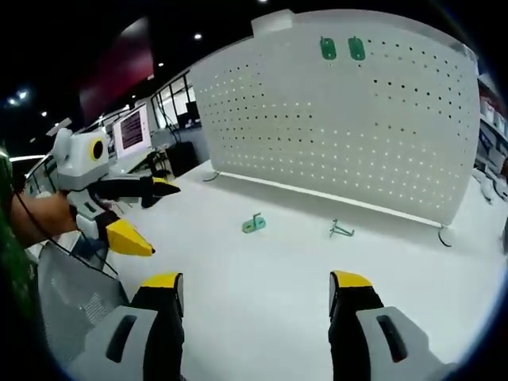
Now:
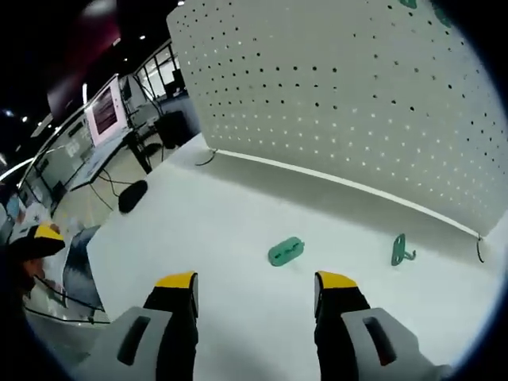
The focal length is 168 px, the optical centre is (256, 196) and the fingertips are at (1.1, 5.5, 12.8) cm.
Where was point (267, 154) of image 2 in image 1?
[260, 175]
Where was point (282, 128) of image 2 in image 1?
[274, 156]
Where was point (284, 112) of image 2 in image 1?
[276, 145]
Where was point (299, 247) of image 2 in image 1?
[264, 222]
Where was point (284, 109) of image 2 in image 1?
[277, 143]
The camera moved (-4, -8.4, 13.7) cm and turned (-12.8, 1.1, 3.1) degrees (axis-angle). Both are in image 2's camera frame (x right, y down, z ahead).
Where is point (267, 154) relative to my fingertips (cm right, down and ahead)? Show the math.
Same point in image 1: (260, 175)
Lens distortion: too large to triangulate
Depth ~ 31.0 cm
Right of the camera ~ 2.0 cm
Down from the camera ~ -7.9 cm
Offset = (right, down, depth) - fingertips = (2.0, -7.9, 31.0) - (1.1, 5.5, 12.8) = (0.9, -13.4, 18.2) cm
Between the fingers? no
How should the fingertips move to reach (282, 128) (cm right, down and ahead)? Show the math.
Same point in image 1: (274, 156)
Lens distortion: too large to triangulate
Depth ~ 24.8 cm
Right of the camera ~ 4.2 cm
Down from the camera ~ -10.8 cm
Offset = (right, down, depth) - fingertips = (4.2, -10.8, 24.8) - (1.1, 5.5, 12.8) = (3.1, -16.3, 12.0) cm
Between the fingers? no
